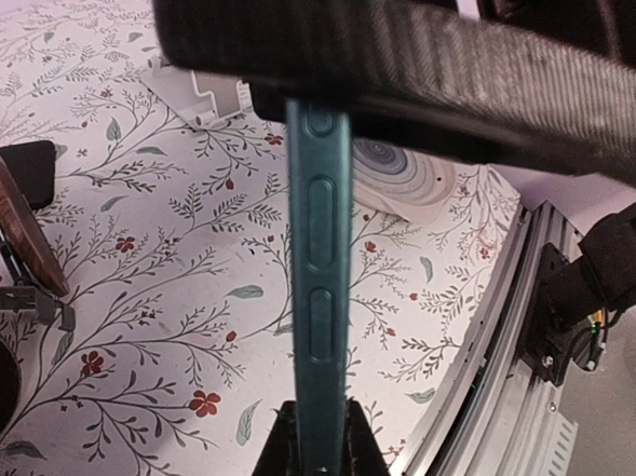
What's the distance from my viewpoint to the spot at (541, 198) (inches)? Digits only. 20.1
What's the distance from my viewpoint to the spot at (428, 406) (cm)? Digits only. 24.8
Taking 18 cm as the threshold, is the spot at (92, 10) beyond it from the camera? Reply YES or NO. YES
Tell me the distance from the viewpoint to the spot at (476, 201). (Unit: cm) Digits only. 42.1
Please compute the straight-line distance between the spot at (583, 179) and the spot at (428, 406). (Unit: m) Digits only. 0.449
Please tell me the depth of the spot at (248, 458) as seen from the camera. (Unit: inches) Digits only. 7.5
